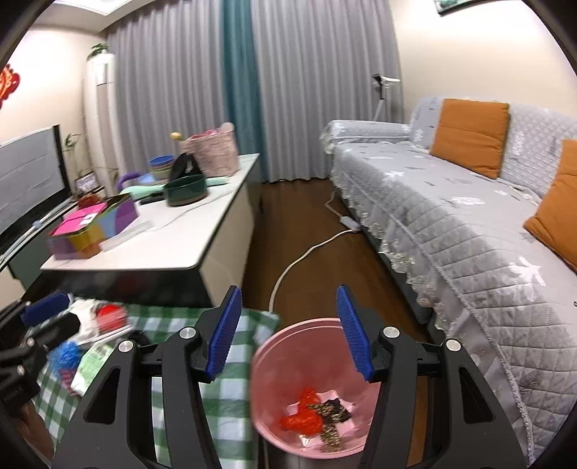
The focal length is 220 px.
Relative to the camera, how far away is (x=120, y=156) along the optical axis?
5.157ft

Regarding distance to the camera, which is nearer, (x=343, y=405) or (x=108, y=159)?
(x=343, y=405)

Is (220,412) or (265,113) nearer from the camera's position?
(220,412)

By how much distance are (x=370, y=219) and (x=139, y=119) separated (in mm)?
2350

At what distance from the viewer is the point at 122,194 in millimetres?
545

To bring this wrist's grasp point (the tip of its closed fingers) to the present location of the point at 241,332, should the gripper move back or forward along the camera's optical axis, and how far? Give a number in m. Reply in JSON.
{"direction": "forward", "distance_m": 0.198}

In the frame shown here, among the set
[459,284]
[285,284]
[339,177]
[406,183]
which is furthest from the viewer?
[339,177]

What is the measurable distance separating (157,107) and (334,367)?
2470mm

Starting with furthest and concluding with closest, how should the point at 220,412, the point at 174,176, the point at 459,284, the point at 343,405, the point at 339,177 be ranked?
1. the point at 339,177
2. the point at 174,176
3. the point at 343,405
4. the point at 459,284
5. the point at 220,412

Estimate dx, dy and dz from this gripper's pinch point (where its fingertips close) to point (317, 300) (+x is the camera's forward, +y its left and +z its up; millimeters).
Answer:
(660, -105, -198)

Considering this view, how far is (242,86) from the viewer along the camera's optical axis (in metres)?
1.628

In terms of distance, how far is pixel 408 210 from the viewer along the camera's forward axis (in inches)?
23.58

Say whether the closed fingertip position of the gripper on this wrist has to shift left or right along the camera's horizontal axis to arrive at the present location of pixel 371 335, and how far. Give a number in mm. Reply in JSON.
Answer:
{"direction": "right", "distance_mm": 32}

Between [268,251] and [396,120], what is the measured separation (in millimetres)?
1839

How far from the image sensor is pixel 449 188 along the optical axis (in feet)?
1.775

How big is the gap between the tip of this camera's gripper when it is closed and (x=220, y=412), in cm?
21.9

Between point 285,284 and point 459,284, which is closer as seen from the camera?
point 459,284

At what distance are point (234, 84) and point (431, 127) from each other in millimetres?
1650

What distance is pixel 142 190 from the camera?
2.299 feet

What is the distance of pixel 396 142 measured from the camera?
4.836 feet

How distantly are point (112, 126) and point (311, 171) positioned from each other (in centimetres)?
205.7

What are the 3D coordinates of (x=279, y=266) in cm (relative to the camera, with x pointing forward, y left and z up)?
(99.3, 4.0, -13.1)

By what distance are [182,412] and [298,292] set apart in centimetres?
81.6

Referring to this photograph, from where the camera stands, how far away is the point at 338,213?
4.669 ft

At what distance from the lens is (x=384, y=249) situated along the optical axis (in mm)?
728

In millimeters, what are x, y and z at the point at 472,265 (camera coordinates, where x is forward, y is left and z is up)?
(334, -375, -58)

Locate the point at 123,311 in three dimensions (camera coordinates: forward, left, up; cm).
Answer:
(33.4, 33.0, -15.0)
